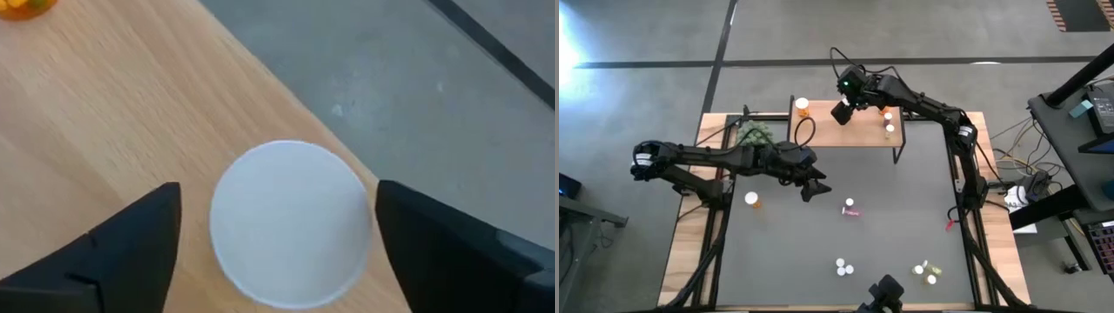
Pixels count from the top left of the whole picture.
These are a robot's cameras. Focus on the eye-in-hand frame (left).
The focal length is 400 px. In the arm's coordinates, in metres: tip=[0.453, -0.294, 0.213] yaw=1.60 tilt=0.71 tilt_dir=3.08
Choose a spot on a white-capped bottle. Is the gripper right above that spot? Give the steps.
White-capped bottle: at (289, 222)
Going straight down, the gripper lands at: (287, 205)
Error right in the picture ≈ 0.000 m
Error up in the picture ≈ -0.005 m
Picture right, in the arm's axes = (cos(yaw), sin(yaw)) = (cos(1.60), sin(1.60)) = (-0.029, 1.000)
Picture up, in the arm's axes = (-sin(yaw), cos(yaw)) = (-1.000, -0.029)
Move = error right × picture right + error up × picture up = 0.000 × (-0.029, 1.000) + (-0.005) × (-1.000, -0.029) = (0.005, 0.000) m
Target = tip + move = (0.453, -0.294) + (0.005, 0.000) = (0.458, -0.294) m
Length of the move = √(0.005² + 0.000²) = 0.005 m
Lined up (within 0.02 m)? 0.005 < 0.02, so yes
